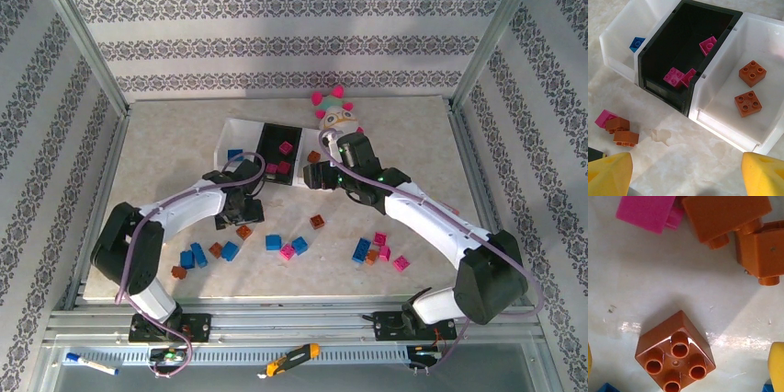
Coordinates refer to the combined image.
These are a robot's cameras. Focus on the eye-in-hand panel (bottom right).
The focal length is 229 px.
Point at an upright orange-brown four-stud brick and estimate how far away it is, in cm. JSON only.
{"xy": [676, 357], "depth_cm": 11.2}
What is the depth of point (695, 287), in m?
0.13
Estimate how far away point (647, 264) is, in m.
0.12
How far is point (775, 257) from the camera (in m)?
0.09
